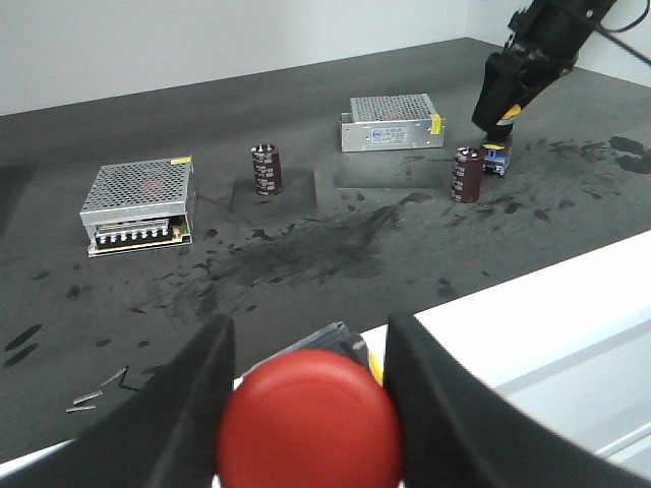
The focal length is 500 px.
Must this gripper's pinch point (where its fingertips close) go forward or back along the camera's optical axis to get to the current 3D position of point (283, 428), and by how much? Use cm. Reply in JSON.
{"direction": "back", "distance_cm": 3.0}

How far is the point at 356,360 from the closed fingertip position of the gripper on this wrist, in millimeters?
59

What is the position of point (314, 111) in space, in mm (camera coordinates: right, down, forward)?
(-1, -171, 784)

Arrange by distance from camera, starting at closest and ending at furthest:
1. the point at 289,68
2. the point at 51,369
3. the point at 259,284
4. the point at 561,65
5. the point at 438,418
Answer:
the point at 438,418 → the point at 51,369 → the point at 259,284 → the point at 561,65 → the point at 289,68

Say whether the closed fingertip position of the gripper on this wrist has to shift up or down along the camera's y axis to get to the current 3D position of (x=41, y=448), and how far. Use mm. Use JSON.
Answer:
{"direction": "down", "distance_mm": 109}

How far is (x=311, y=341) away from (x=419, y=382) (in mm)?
174

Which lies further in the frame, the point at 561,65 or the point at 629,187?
the point at 629,187

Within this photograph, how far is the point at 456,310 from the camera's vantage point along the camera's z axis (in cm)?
35.7

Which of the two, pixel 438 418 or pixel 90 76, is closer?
pixel 438 418

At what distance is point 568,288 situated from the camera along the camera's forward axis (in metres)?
0.372

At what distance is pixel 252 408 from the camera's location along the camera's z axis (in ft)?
0.303

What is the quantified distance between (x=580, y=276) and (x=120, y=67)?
0.806 meters

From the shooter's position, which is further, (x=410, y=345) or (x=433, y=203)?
(x=433, y=203)

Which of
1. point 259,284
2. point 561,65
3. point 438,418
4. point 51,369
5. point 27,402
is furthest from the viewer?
point 561,65

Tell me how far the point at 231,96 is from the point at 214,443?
83.1 centimetres

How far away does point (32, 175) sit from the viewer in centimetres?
64.2

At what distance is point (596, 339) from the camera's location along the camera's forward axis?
0.336 meters

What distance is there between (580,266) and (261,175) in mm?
319

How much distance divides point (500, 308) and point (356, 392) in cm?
29.3

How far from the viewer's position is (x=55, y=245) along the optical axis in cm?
49.9

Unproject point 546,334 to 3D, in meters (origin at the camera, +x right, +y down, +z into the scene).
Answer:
(0.154, 0.076, 0.337)

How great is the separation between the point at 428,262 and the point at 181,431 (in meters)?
0.389

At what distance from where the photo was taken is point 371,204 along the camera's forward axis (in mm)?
533

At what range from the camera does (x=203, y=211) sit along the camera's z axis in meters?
0.539

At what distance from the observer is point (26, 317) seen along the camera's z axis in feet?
1.343

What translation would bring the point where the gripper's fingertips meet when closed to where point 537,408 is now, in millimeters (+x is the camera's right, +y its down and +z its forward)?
(138, 87, 196)

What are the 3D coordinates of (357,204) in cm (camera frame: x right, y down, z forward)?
(4.5, -1.7, 53.4)
